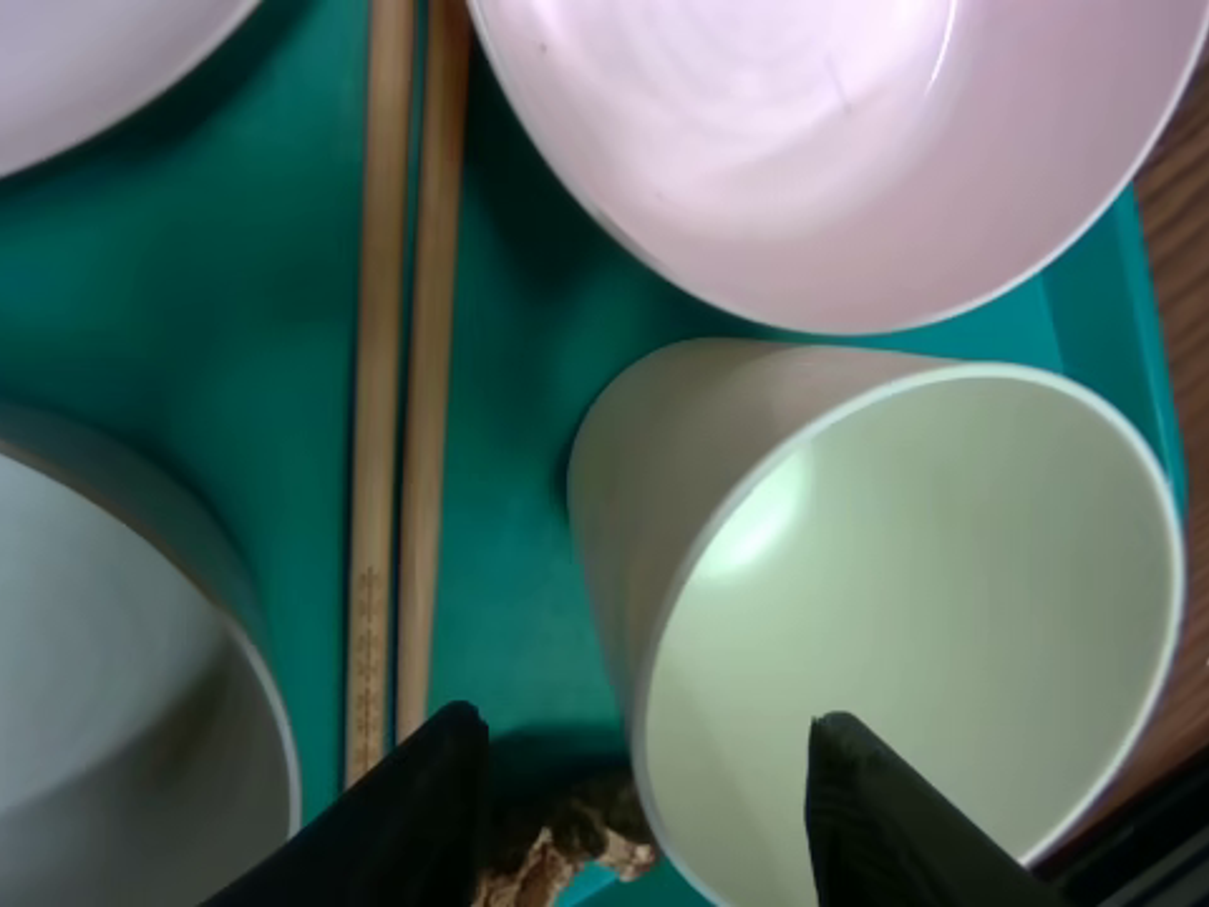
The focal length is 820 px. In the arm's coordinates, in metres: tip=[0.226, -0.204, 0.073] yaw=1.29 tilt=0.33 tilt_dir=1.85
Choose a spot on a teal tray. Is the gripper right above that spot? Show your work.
Teal tray: at (567, 311)
Where the gripper would land: (643, 746)
Gap right in the image ≈ 0.007 m, after correcting for the viewing angle (in raw pixels, the point is left of the landing spot)
Gap up in the image ≈ 0.041 m
Image right, in the arm's axes = (cos(yaw), sin(yaw)) = (cos(1.29), sin(1.29)) = (0.277, 0.961)
Image up, in the arm's axes = (-sin(yaw), cos(yaw)) = (-0.961, 0.277)
Move = gap right · image right + gap up · image up = 0.007 · (0.277, 0.961) + 0.041 · (-0.961, 0.277) = (-0.037, 0.018) m
Target = tip + move = (0.226, -0.204) + (-0.037, 0.018) = (0.189, -0.186) m
Distance to move = √((-0.037)² + 0.018²) = 0.041 m
Lined up (within 0.02 m)? 0.041 ≥ 0.02, so no
